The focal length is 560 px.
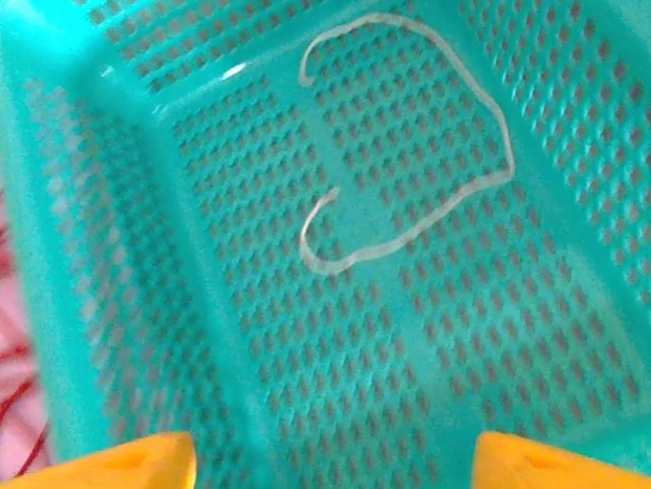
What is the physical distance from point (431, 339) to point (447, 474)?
0.06 m

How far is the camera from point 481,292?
276mm

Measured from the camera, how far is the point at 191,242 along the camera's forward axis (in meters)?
0.32

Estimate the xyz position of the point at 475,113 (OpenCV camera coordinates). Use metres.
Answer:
(0.082, -0.071, 0.302)

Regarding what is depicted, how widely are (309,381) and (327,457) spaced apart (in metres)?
0.04

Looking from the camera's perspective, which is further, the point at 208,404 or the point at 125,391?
the point at 208,404

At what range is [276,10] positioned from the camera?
13.13 inches

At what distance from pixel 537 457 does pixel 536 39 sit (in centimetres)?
21.9

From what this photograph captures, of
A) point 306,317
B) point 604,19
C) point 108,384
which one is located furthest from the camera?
point 306,317

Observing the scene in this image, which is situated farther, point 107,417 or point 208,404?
point 208,404

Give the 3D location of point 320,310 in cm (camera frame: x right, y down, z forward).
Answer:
(-0.3, 3.5, 29.6)

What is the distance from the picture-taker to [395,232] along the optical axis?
296 millimetres

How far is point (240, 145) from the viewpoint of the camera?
0.34m

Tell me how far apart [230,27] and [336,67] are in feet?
0.22

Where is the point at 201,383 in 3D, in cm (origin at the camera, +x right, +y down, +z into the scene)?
(-6.2, 6.9, 27.6)

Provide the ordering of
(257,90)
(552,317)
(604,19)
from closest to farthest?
(604,19), (552,317), (257,90)

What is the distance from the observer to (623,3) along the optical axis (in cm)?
19.2

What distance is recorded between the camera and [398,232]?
29.6 centimetres

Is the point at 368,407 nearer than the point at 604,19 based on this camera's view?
No

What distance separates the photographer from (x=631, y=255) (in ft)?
0.78

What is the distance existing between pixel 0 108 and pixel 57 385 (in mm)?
136

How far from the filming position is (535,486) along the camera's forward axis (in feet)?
0.23

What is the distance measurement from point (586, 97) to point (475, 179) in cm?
7.5
